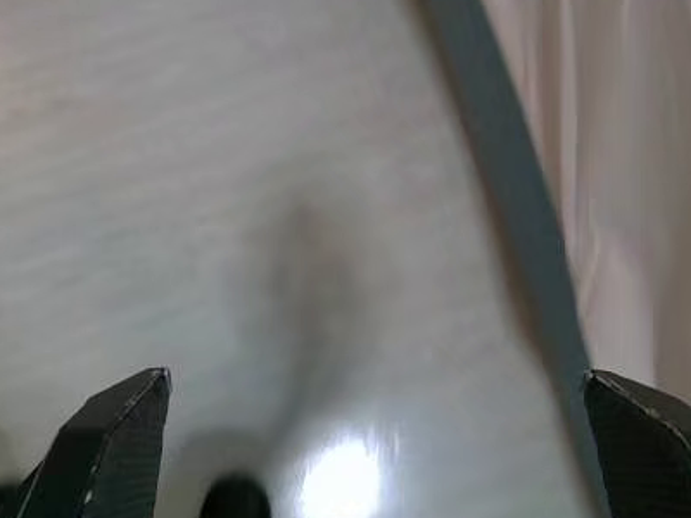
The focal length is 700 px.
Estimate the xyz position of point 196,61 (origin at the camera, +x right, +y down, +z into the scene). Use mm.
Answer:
(-174, -229, 823)

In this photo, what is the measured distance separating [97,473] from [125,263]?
0.668 m

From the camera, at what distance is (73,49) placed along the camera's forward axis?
832mm

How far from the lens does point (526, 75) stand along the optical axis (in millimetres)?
491

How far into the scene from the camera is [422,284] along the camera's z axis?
709 mm

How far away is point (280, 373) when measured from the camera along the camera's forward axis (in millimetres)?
678

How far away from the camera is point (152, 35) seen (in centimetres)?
83.7

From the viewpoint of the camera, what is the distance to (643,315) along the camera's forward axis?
425 millimetres

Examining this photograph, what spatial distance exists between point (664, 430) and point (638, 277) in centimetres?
35.8

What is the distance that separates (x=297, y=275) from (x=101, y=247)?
0.211 metres

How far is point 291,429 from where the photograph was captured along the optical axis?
666 millimetres

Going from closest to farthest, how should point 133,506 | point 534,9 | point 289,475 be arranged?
point 133,506 < point 534,9 < point 289,475

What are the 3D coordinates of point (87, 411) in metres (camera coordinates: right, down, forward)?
(-0.034, 0.020, 0.091)

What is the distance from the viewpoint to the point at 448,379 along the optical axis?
0.686m

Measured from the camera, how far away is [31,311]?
2.326ft

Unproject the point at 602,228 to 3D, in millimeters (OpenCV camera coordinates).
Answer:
(159, -18, 442)

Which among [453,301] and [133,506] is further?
[453,301]

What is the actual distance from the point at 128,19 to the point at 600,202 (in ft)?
2.071

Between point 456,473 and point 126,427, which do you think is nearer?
point 126,427

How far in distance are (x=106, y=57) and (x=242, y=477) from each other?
512 millimetres

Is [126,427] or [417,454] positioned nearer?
[126,427]

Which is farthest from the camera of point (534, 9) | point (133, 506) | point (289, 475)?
point (289, 475)

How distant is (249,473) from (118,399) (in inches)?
23.40
